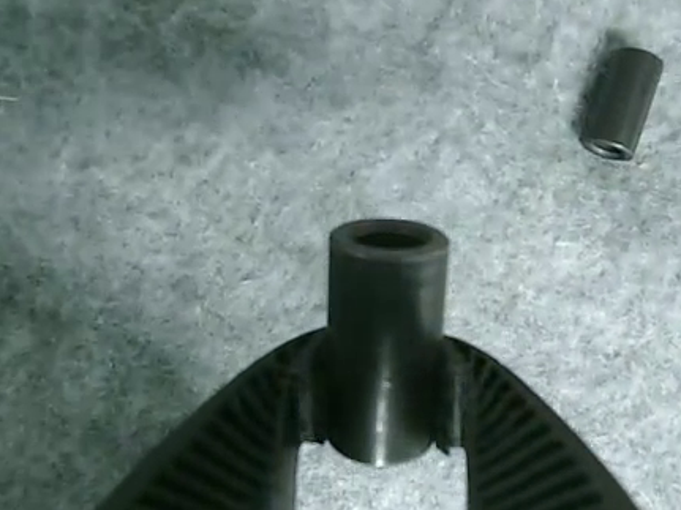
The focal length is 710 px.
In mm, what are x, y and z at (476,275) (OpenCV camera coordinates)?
(44, 7, 227)

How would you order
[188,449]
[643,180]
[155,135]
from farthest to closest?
[643,180] → [155,135] → [188,449]

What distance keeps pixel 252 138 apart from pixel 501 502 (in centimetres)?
15.0

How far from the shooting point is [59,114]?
0.687 feet

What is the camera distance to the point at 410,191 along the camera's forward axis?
22.2 centimetres

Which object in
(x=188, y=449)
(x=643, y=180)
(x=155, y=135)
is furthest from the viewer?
(x=643, y=180)

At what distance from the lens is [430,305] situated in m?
0.11

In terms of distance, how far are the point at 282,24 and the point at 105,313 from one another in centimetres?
9.9

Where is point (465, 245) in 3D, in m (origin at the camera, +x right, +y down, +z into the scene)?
(0.040, -0.003, 0.226)

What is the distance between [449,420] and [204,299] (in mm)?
119

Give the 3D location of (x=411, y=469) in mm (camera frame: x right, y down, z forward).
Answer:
(23, 68, 228)

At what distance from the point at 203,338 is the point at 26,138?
7.4 cm

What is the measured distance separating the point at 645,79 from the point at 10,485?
225mm

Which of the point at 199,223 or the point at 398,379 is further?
the point at 199,223

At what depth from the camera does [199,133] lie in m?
0.21

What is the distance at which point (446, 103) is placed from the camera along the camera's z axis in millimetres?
224

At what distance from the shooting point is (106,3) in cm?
21.1

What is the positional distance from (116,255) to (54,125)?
40mm

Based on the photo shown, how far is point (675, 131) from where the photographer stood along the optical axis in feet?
0.78

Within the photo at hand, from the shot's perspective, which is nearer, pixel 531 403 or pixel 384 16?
pixel 531 403

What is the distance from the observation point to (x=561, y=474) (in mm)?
90

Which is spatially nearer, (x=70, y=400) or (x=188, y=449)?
(x=188, y=449)

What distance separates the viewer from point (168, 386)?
216 millimetres
